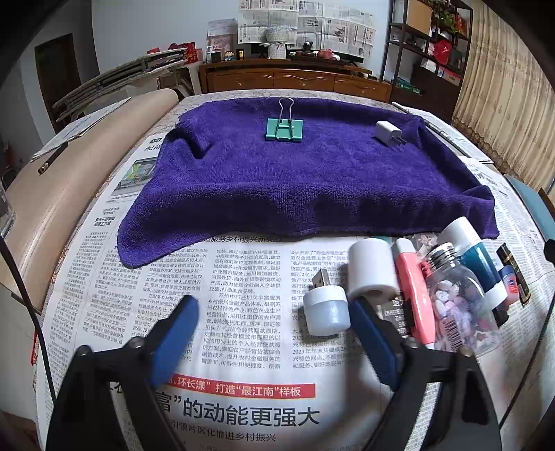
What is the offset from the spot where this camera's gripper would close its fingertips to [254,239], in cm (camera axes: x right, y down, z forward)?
(-1.3, -3.6, 1.5)

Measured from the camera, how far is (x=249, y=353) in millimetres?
101

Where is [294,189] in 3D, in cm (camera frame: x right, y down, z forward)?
(1.2, -3.1, 12.4)

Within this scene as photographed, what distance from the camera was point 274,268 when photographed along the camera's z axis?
13.2 centimetres

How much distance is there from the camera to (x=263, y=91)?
1.300 ft

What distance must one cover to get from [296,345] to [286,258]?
0.06 metres

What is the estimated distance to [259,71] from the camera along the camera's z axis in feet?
4.76

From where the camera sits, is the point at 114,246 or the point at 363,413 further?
the point at 114,246

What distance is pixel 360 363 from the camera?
96 mm

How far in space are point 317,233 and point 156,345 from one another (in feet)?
0.40

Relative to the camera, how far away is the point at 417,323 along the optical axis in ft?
0.32

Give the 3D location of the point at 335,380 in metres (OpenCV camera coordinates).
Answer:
(0.033, 0.073, 0.092)

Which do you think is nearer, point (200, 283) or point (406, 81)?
point (200, 283)

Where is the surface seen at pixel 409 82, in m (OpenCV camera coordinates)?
(1.616, -1.898, 1.602)

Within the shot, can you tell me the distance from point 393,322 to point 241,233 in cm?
11.8

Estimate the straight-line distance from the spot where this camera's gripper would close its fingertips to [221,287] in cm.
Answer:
3.3

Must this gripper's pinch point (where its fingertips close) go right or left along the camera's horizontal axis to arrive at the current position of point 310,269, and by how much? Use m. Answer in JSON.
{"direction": "right", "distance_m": 0.024}

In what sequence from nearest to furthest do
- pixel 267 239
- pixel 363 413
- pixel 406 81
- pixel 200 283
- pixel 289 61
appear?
pixel 363 413 → pixel 200 283 → pixel 267 239 → pixel 289 61 → pixel 406 81

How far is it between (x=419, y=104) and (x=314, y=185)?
2.63 metres

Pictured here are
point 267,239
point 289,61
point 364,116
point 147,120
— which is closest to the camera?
point 267,239

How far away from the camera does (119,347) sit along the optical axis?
0.10 m

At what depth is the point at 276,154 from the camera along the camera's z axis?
20.5 cm

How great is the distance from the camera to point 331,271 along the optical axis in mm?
132

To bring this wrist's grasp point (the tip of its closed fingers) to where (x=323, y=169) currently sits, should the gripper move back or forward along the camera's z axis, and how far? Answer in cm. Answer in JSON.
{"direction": "forward", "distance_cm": 6.1}

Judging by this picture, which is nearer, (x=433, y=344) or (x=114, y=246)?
(x=433, y=344)

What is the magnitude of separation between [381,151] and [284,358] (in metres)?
0.25

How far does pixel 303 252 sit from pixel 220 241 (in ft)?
0.19
